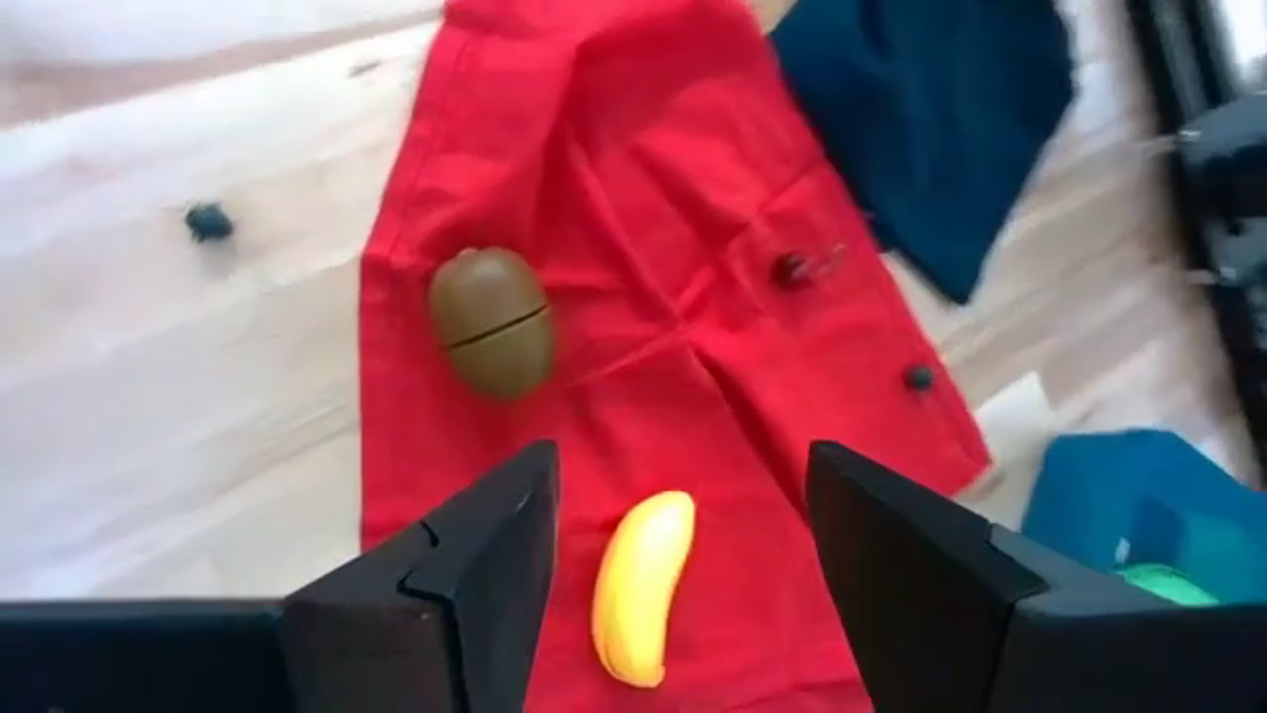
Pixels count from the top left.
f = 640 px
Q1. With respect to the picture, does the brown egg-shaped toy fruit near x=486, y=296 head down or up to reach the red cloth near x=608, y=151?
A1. Up

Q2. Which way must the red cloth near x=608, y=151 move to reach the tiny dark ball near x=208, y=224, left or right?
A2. Left

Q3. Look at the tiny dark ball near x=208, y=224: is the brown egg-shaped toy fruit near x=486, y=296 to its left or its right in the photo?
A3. Right

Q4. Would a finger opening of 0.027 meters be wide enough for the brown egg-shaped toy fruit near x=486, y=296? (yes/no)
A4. No

